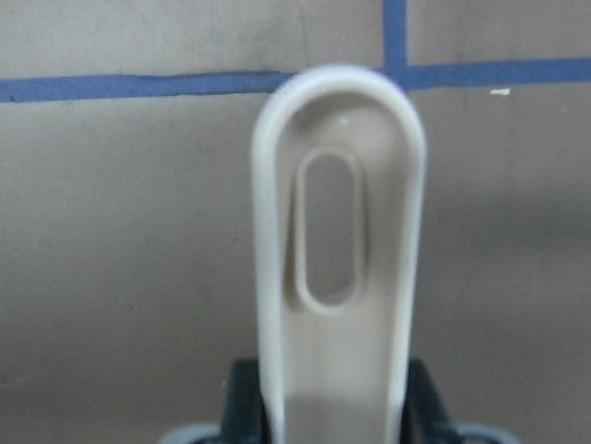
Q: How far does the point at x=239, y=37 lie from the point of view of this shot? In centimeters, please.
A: 29.1 cm
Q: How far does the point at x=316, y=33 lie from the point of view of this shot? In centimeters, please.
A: 29.0 cm
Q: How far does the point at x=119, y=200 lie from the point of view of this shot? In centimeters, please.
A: 30.2 cm
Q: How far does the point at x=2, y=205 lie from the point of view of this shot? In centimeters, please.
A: 30.4 cm
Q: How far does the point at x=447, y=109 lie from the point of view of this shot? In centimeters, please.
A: 29.1 cm
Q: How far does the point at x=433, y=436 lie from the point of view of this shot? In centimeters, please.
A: 12.5 cm
